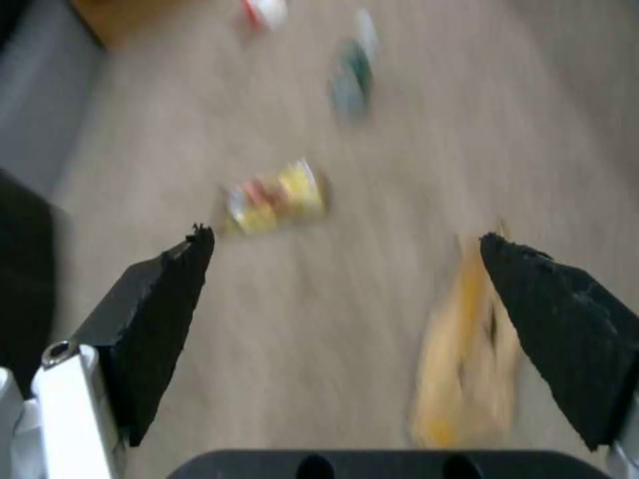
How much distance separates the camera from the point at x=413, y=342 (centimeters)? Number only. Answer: 36.2
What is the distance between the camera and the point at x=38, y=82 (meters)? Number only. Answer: 0.845
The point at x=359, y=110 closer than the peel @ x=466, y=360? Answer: No.
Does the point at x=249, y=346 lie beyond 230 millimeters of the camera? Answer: Yes.
